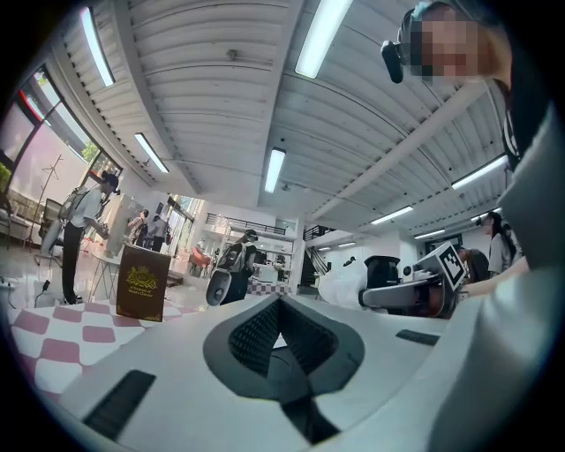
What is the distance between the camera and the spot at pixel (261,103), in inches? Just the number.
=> 54.6
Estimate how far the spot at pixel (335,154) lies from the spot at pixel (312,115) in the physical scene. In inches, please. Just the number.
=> 31.9
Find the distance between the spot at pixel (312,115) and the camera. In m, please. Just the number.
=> 1.471
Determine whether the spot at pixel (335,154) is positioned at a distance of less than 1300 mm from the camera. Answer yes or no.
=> no
